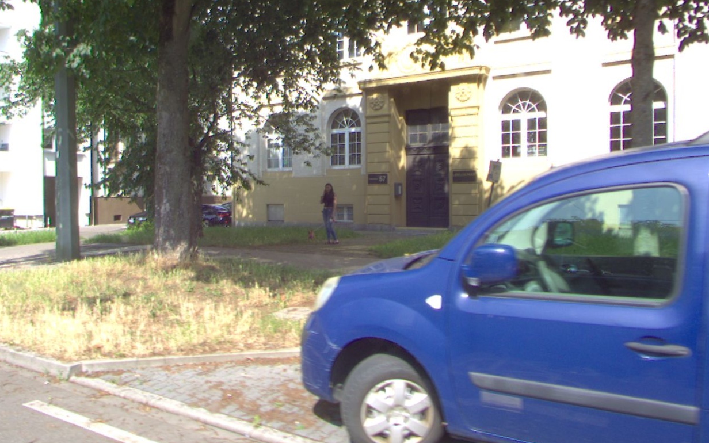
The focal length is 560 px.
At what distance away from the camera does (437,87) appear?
20603 millimetres

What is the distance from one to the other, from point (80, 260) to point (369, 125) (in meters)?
12.2

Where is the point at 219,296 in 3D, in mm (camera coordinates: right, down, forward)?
(-1919, 1019, 7867)

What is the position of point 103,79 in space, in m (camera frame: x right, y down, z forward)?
(-7.63, -4.15, 16.41)

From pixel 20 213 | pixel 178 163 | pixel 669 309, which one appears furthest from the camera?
pixel 20 213

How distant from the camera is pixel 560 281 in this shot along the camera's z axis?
10.7 feet

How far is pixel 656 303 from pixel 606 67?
1593 centimetres

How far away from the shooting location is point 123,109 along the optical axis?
18.0 m

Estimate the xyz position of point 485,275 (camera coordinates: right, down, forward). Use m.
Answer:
(0.65, 0.26, 2.95)

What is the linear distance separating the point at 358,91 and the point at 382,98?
4.71 feet

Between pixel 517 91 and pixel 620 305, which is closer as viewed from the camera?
pixel 620 305

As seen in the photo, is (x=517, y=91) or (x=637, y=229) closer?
(x=637, y=229)

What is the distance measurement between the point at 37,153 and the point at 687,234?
35.3 metres

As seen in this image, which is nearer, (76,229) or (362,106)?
(76,229)

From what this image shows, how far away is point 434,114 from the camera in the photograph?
21.1m

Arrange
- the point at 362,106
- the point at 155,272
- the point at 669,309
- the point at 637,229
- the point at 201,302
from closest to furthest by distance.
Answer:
the point at 637,229
the point at 669,309
the point at 201,302
the point at 155,272
the point at 362,106

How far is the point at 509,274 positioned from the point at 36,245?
17.3 metres

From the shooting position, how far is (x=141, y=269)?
9.32 m

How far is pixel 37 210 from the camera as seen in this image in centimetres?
3145

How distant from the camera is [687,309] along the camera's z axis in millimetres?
3743

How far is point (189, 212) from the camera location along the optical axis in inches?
393

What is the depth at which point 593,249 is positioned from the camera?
2817 millimetres

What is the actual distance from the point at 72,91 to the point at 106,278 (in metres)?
5.11
